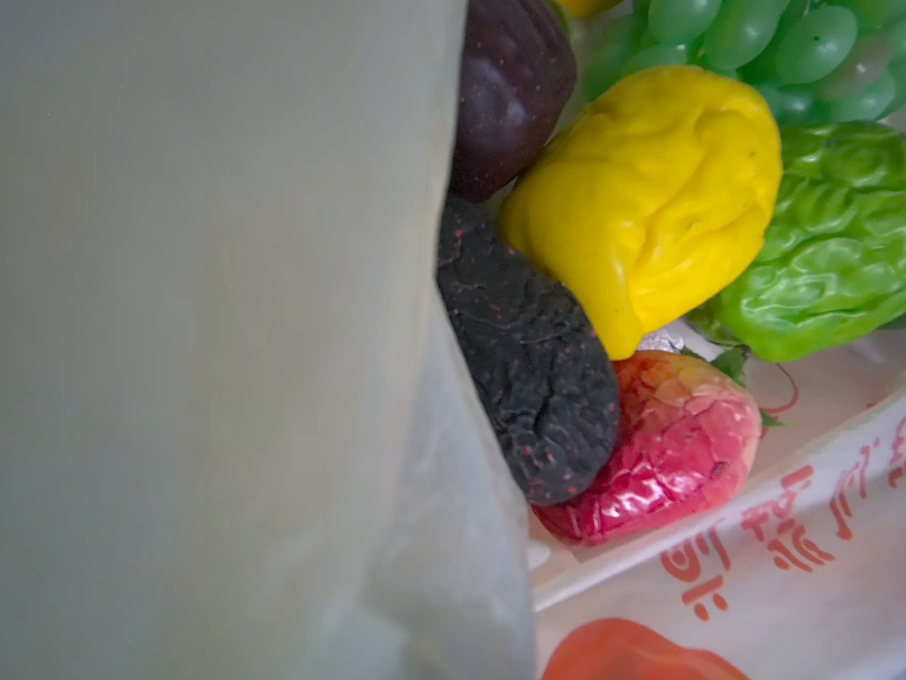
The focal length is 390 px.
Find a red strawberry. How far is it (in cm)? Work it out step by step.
Position in the image: (673, 472)
Opposite edges: (616, 537), (709, 364)
Size in pixels = sqrt((709 - 616)**2 + (537 - 364)**2) = 196 px
True size ~ 5.5 cm
Distance from the camera = focal length * true size / size in pixels = 390 * 5.5 / 196 = 10.9 cm
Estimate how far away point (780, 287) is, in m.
0.12
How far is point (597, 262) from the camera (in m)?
0.10
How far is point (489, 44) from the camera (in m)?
0.10
